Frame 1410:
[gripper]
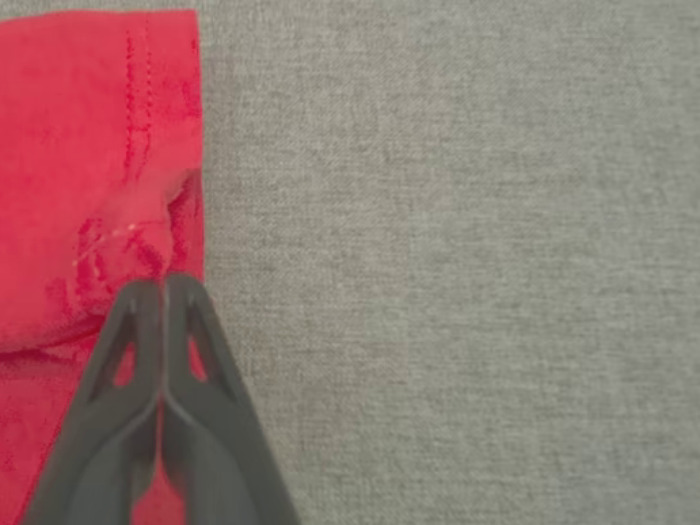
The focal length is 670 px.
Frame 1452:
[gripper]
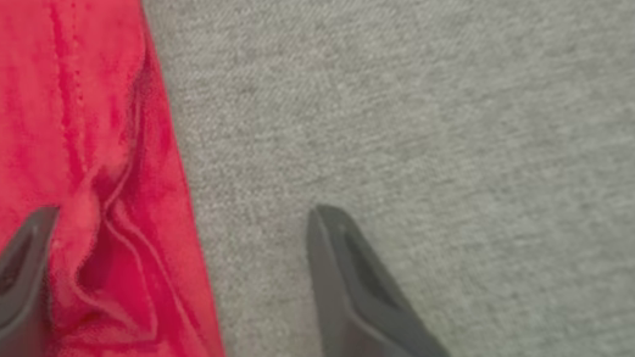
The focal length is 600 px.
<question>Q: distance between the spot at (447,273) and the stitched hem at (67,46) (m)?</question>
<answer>0.075 meters</answer>
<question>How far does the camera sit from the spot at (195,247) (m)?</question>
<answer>0.095 meters</answer>
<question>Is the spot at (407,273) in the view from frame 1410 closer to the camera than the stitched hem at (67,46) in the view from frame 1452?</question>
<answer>Nope</answer>
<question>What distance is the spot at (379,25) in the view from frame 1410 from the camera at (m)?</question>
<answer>0.188 meters</answer>
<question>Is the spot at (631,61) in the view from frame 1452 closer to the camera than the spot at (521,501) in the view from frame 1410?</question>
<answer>Yep</answer>
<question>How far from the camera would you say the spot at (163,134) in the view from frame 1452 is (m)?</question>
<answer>0.102 meters</answer>
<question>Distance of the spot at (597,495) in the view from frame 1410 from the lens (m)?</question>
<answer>0.157 meters</answer>
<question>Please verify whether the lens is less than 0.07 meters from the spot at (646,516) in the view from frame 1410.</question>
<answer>Nope</answer>
